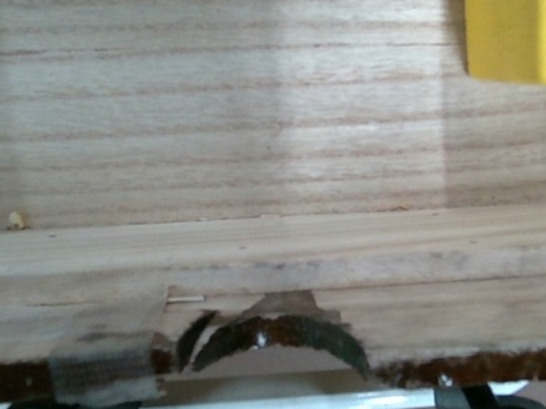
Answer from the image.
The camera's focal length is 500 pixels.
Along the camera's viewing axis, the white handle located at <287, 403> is 16.1 centimetres out.
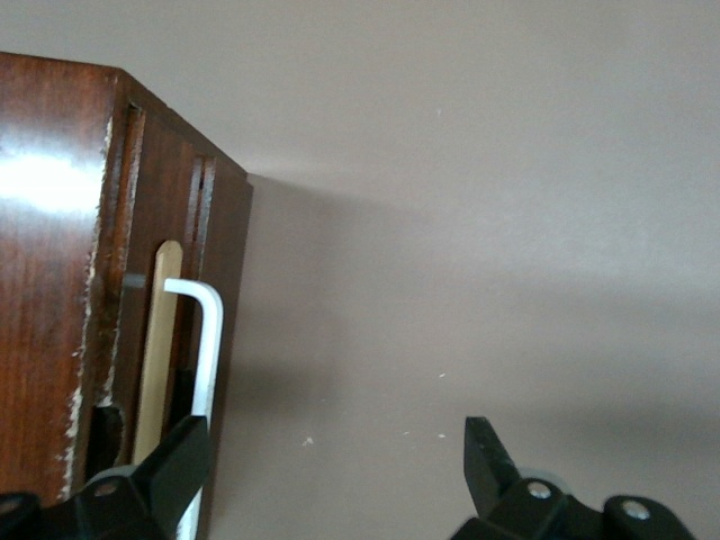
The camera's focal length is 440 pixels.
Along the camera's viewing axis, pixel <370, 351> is 39.5 centimetres out.
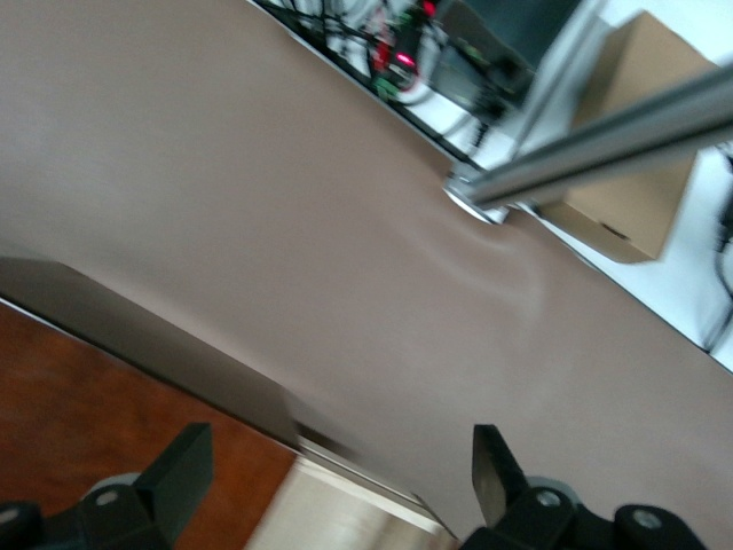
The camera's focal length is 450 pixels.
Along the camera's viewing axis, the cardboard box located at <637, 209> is 54.2 centimetres out.
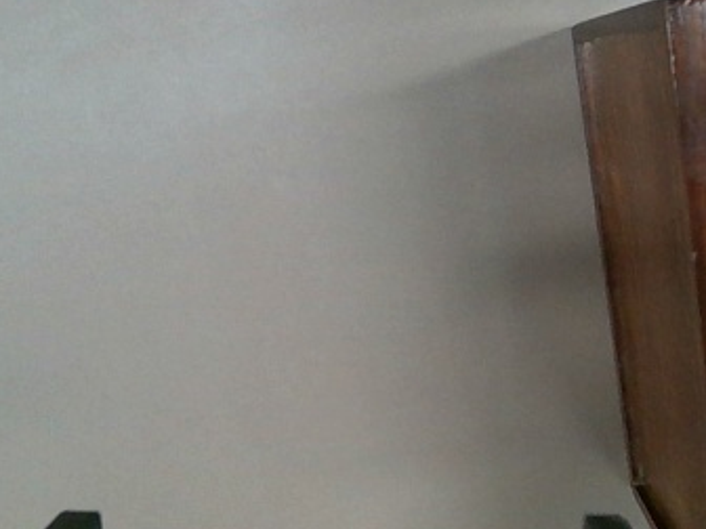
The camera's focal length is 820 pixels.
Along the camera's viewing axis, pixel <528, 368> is 59.2 centimetres out.
